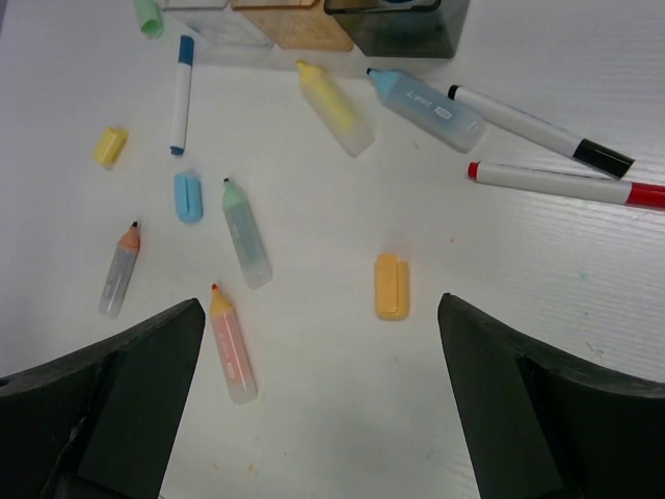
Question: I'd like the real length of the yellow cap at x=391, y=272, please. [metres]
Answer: 0.046 m

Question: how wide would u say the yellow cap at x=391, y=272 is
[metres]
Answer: 0.023 m

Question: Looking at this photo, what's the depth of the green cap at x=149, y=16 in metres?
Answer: 0.427 m

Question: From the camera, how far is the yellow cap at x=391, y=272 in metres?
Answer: 0.286 m

